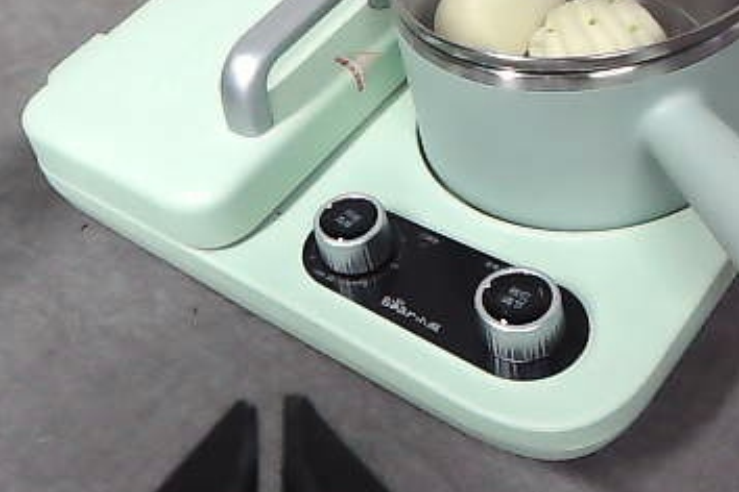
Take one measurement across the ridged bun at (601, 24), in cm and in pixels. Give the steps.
Real size ≈ 4.9 cm
Endpoints: (533, 33), (651, 18)
Size in pixels = √((651 − 533)² + (33 − 18)²) = 119 px
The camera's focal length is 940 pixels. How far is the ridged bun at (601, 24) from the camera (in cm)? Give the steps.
Distance = focal length × real size ÷ size in pixels = 940 × 4.9 ÷ 119 = 38.7 cm
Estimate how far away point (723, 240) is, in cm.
31.6
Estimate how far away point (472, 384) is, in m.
0.367
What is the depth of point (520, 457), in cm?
39.9
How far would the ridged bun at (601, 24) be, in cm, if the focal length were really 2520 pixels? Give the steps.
Distance = focal length × real size ÷ size in pixels = 2520 × 4.9 ÷ 119 = 103.8 cm
